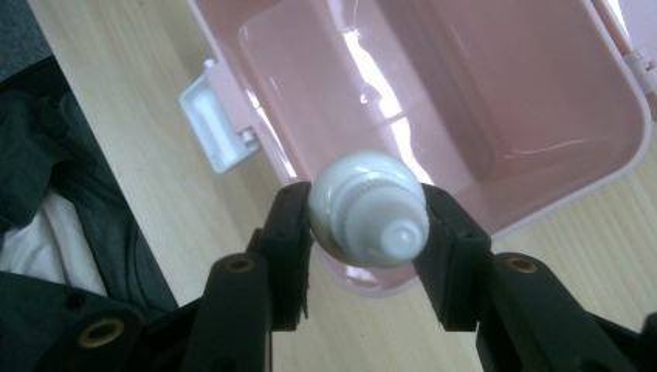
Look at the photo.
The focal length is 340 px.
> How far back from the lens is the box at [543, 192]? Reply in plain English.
Somewhere near 16.9cm.
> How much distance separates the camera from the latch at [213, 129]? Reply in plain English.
It's roughly 16.9cm from the lens.
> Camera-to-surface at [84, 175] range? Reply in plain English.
Roughly 37.9cm from the viewpoint.
